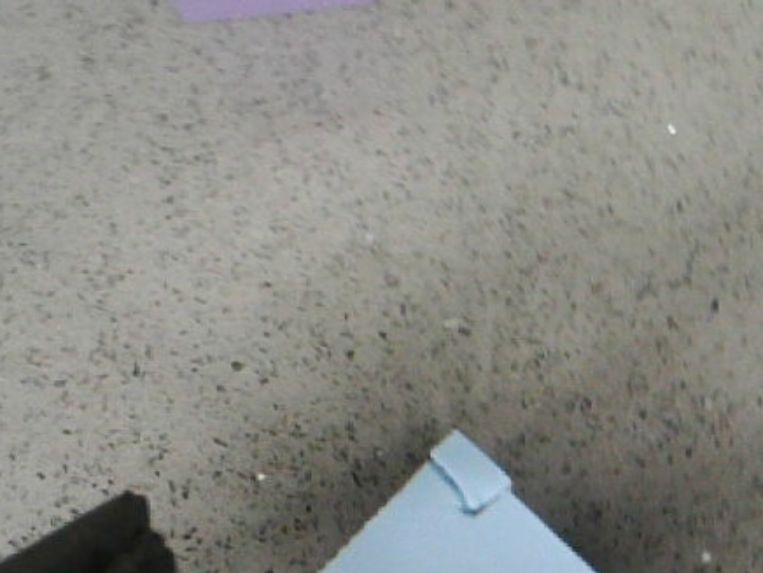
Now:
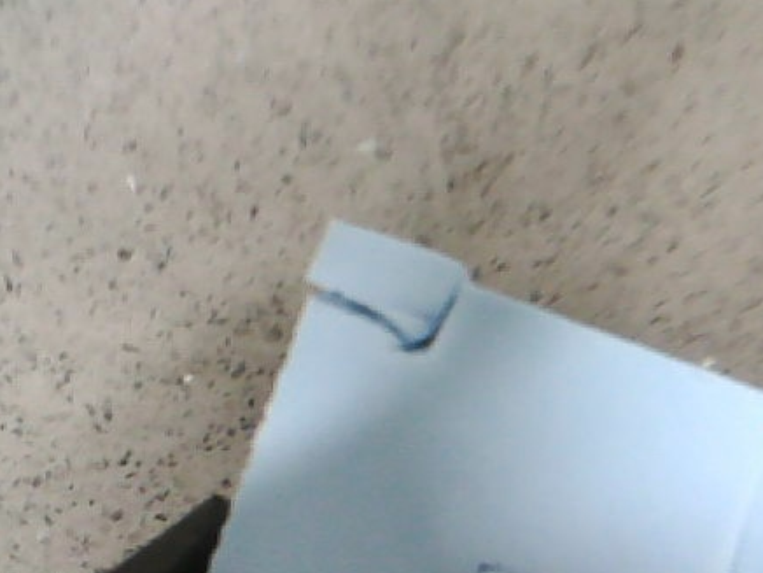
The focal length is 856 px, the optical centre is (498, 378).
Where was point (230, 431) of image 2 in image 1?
[284, 529]
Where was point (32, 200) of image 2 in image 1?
[176, 309]
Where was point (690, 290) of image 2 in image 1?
[696, 492]
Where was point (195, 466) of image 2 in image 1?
[247, 553]
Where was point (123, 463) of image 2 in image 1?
[186, 537]
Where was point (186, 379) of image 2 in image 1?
[259, 477]
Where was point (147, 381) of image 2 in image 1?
[226, 471]
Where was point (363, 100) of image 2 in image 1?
[458, 287]
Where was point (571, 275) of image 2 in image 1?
[599, 459]
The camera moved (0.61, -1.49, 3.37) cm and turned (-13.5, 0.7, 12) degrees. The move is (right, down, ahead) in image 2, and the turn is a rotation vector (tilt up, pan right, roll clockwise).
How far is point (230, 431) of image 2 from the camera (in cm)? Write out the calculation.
Match in image 1: (284, 529)
Lens distortion: small
With the camera's turn undone = (284, 529) rotated by (13.5, -0.7, -12) degrees = (292, 369)
Shift in x = 292 - 230 = 62 px
Pixels from centre = 292 - 498 = -206 px
Depth = (focal length · move right - pixels from centre · move ahead) / shift = (856 · 0.61 - (-206) · 3.37) / 62 = (522.16 - (-694.22)) / 62 = 1216.38 / 62 = 19.6 cm
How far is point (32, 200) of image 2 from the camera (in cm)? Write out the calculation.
Match in image 1: (176, 309)
Lens distortion: small
With the camera's turn undone = (176, 309) rotated by (13.5, -0.7, -12) degrees = (122, 173)
Shift in x = 122 - 32 = 90 px
Pixels from centre = 122 - 498 = -376 px
Depth = (focal length · move right - pixels from centre · move ahead) / shift = (856 · 0.61 - (-376) · 3.37) / 90 = (522.16 - (-1267.12)) / 90 = 1789.28 / 90 = 19.9 cm
